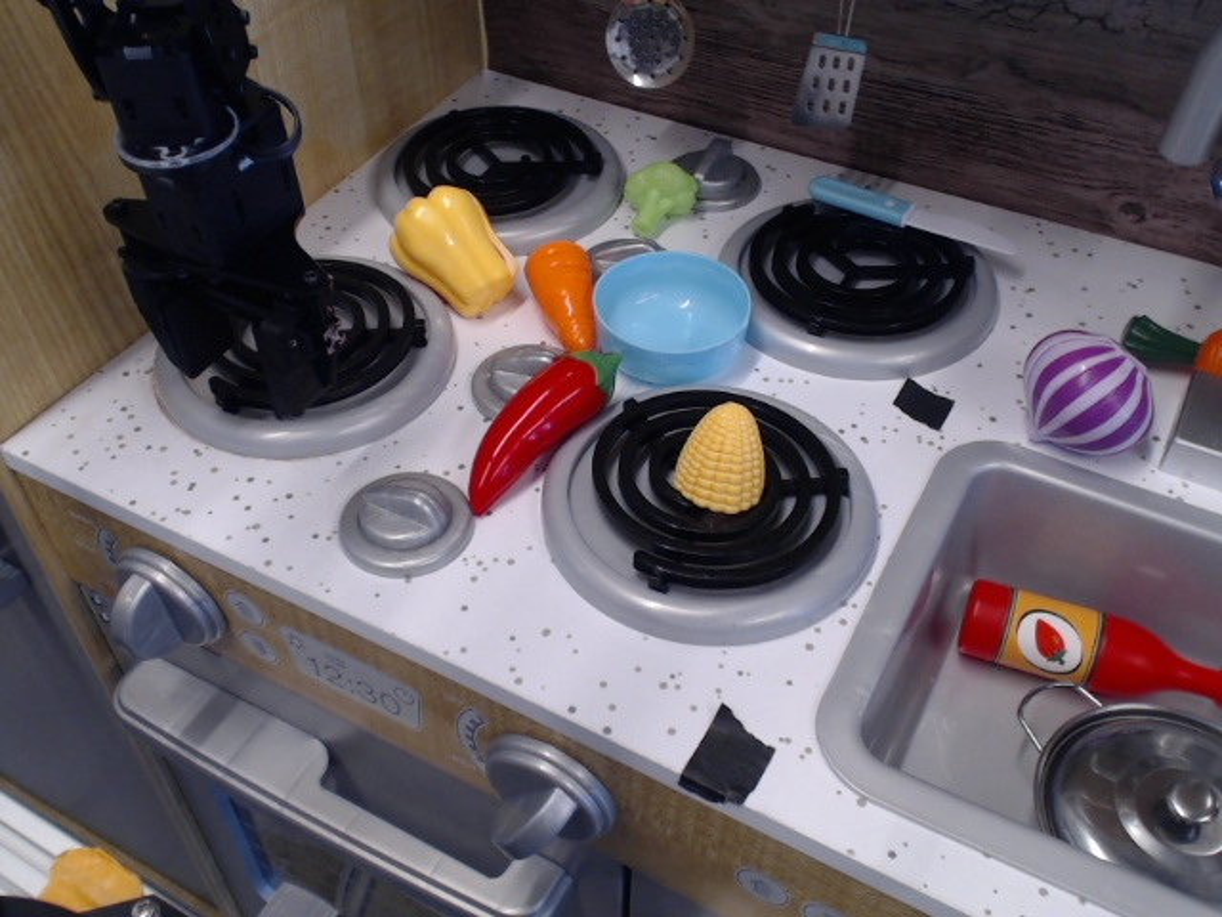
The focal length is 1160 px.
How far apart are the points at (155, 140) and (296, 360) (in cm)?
8.6
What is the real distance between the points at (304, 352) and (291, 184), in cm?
6.0
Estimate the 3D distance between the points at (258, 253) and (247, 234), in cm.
0.7
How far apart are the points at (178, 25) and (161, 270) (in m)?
0.103
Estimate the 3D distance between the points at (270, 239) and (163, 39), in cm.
8.0
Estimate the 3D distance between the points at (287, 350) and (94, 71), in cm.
10.6
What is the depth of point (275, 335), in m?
0.403
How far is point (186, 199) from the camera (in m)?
0.384
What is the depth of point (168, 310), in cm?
43.9
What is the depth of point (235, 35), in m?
0.374
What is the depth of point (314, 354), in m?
0.436
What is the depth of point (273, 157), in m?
0.404
